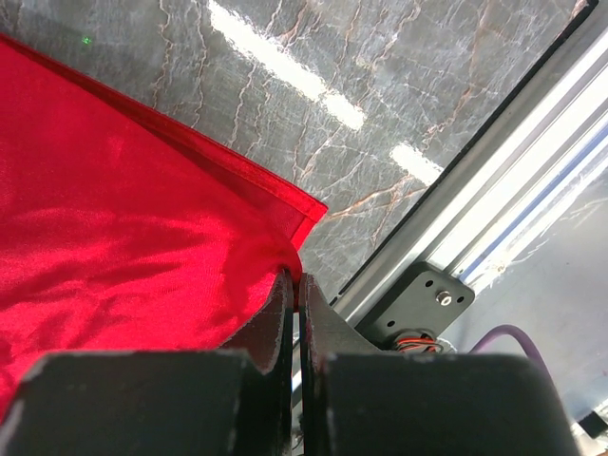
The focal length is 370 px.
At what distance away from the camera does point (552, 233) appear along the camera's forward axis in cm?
27.7

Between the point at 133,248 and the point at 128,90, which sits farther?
the point at 133,248

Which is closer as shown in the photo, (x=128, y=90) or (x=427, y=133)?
(x=128, y=90)

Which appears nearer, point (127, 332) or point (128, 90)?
point (128, 90)

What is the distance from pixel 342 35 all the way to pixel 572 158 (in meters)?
0.18

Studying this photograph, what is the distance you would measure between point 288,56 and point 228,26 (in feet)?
0.09

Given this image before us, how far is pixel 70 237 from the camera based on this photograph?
170 millimetres

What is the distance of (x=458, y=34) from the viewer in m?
0.17

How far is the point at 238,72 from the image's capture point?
0.15 m

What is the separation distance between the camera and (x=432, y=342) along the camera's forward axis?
295 mm

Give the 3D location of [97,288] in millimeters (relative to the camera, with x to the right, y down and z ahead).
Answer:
(-105, 30, 188)

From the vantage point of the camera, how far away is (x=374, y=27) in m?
0.16

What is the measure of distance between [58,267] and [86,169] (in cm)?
5.5

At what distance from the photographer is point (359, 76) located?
17.1 centimetres

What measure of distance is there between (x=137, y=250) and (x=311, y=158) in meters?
0.10

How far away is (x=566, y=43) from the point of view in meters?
0.19

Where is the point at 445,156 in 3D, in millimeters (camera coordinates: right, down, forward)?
(81, -41, 210)
